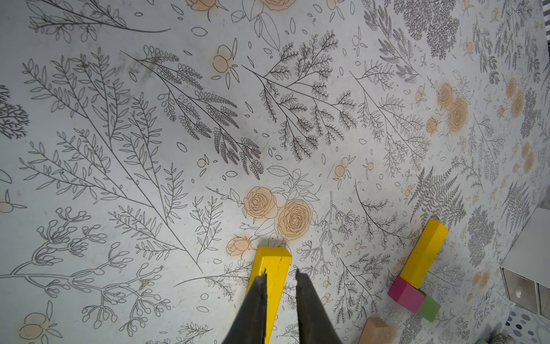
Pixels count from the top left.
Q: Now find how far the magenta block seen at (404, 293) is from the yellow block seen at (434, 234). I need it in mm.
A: ~86 mm
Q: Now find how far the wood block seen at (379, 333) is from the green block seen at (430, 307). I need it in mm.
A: ~109 mm
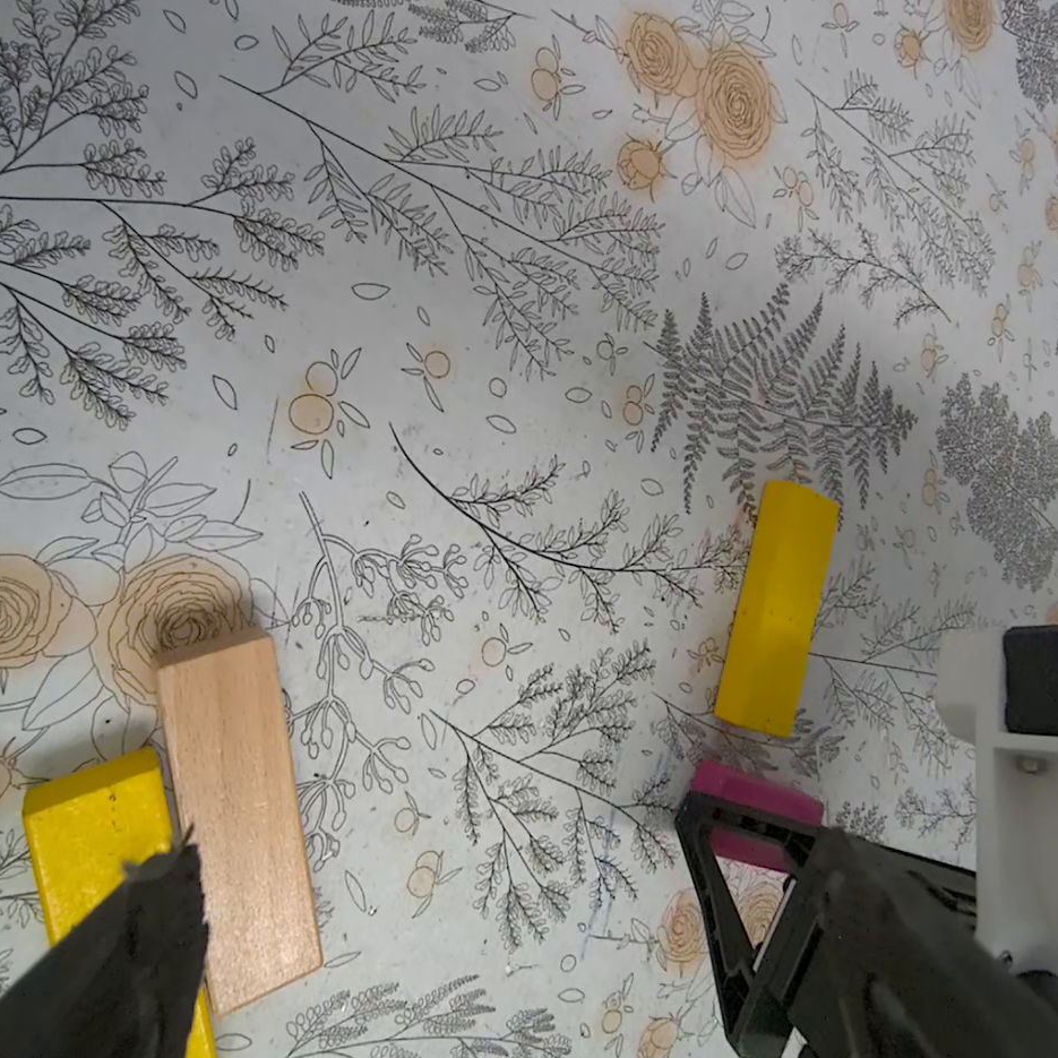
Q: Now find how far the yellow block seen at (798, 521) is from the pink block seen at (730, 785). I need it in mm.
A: ~100 mm
